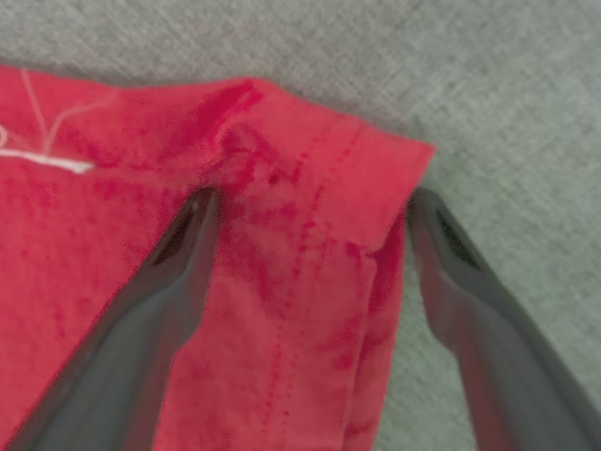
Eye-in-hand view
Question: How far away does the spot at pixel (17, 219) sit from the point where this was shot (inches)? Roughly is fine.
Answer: 4 inches

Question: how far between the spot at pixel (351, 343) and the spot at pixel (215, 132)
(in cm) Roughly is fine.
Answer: 5 centimeters

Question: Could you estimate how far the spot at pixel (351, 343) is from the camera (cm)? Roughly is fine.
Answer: 10 centimeters

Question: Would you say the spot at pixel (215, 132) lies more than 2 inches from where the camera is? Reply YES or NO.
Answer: YES

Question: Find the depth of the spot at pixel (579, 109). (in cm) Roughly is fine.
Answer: 9 centimeters

